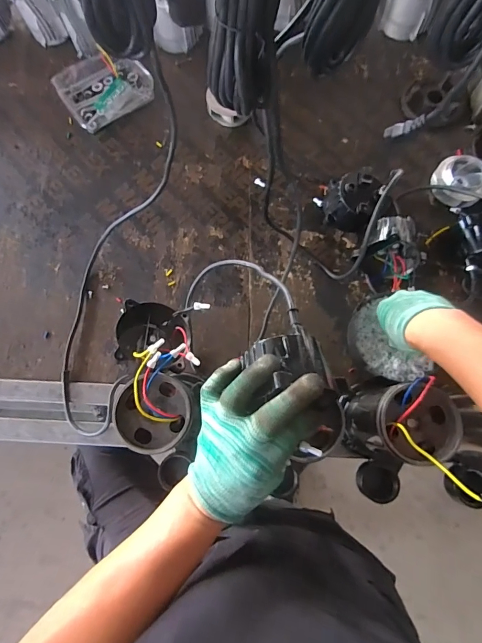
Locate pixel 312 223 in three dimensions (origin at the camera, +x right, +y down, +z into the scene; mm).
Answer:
(135, -186, 679)

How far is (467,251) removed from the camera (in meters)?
0.603

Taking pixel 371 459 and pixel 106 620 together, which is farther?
pixel 371 459

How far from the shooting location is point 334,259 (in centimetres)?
65.2

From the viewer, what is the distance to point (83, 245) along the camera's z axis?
66.7 centimetres

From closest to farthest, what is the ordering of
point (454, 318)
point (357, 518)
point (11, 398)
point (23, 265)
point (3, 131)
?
point (454, 318), point (11, 398), point (23, 265), point (3, 131), point (357, 518)

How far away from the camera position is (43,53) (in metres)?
0.772

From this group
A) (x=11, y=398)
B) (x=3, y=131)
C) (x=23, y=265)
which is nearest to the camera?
(x=11, y=398)

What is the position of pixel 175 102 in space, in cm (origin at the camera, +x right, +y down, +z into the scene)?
(-14.0, -46.9, 76.6)

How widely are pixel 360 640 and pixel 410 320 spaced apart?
1.042ft

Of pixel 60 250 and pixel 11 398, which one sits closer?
pixel 11 398

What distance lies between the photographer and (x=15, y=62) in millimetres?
776

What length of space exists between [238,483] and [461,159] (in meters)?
0.669

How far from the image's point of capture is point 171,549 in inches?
13.08

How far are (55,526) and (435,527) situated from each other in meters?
1.350

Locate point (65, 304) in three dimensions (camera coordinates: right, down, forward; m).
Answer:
(-0.313, -0.030, 0.636)

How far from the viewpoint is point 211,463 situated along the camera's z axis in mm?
344

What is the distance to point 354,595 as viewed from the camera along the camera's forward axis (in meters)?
0.350

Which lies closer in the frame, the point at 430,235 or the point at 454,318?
the point at 454,318

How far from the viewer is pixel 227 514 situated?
0.339m

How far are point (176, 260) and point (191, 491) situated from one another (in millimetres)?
421

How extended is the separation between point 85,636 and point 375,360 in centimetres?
48.0

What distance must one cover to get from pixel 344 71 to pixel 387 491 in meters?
0.801
